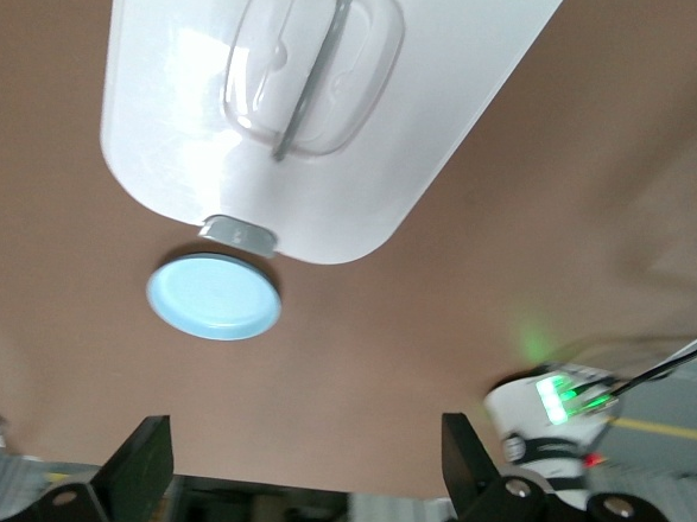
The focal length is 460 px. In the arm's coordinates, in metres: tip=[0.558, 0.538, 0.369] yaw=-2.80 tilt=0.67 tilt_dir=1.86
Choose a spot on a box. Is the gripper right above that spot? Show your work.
Box: pixel (311, 89)
Going straight down, the gripper lands at: (329, 121)
Offset right in the picture ~ -0.011 m
Offset up in the picture ~ 0.023 m
Picture right, in the arm's axes = (cos(yaw), sin(yaw)) = (cos(-2.80), sin(-2.80)) = (-0.942, -0.335)
Picture up, in the arm's axes = (-sin(yaw), cos(yaw)) = (0.335, -0.942)
Move = offset right * picture right + offset up * picture up = -0.011 * (-0.942, -0.335) + 0.023 * (0.335, -0.942) = (0.018, -0.018) m
Target = tip + move = (0.558, 0.538) + (0.018, -0.018) = (0.576, 0.520) m
Distance to move = sqrt(0.018**2 + (-0.018)**2) = 0.025 m
Lined up (within 0.02 m)? 0.025 >= 0.02, so no
